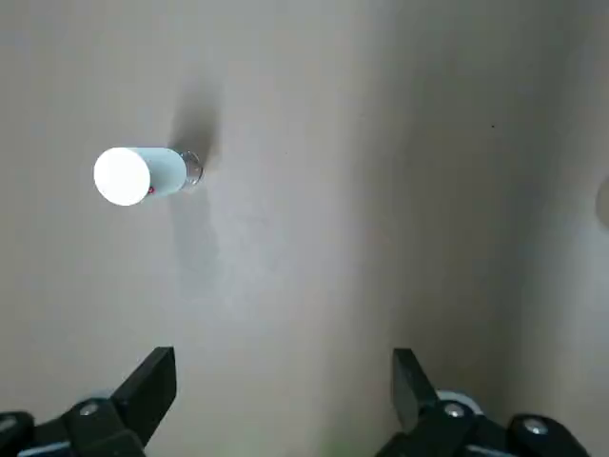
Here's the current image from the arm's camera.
Input: I want to know how far the white cap is from the camera.
Output: From where the picture was taken, the white cap is about 380 millimeters away.
Input: How far do I shift left or right to line up with the white cap?
Output: The left/right displacement of the white cap relative to the tool tip is 187 millimeters to the left.
